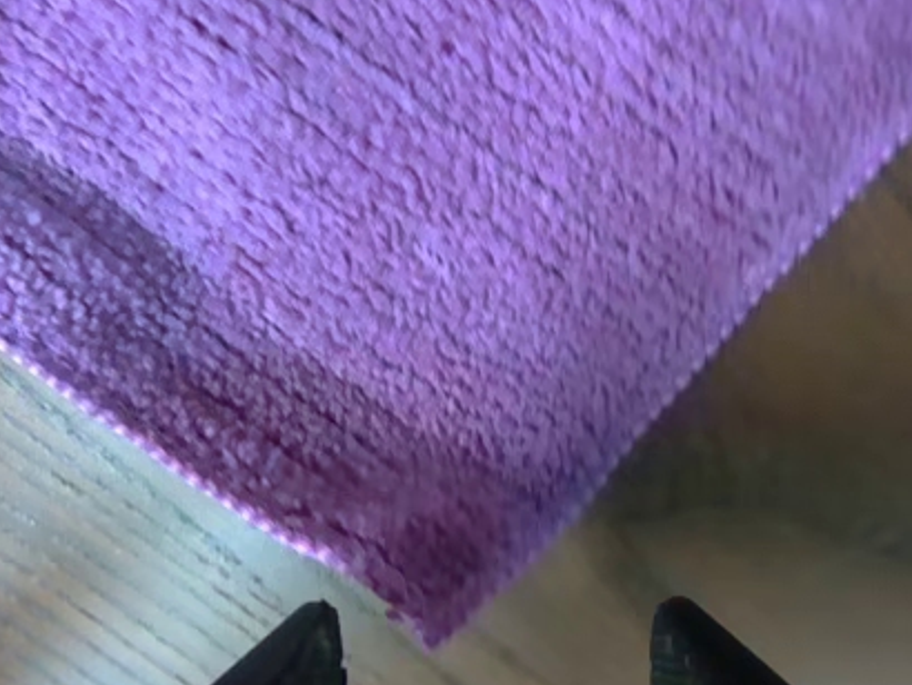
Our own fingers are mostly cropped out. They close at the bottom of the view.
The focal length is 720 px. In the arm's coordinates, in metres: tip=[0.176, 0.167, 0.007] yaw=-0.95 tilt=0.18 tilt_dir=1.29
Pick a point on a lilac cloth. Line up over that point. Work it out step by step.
Lilac cloth: at (372, 234)
Going straight down, the gripper lands at: (500, 579)
Offset right in the image ≈ -0.018 m
Offset up in the image ≈ 0.054 m
Image right, in the arm's axes = (cos(yaw), sin(yaw)) = (cos(-0.95), sin(-0.95)) = (0.582, -0.813)
Image up, in the arm's axes = (-sin(yaw), cos(yaw)) = (0.813, 0.582)
Move = offset right × image right + offset up × image up = -0.018 × (0.582, -0.813) + 0.054 × (0.813, 0.582) = (0.033, 0.046) m
New position = tip + move = (0.176, 0.167) + (0.033, 0.046) = (0.209, 0.213) m
Length of the move = √(0.033² + 0.046²) = 0.057 m
Lined up before moving (within 0.02 m)? 0.057 ≥ 0.02, so no
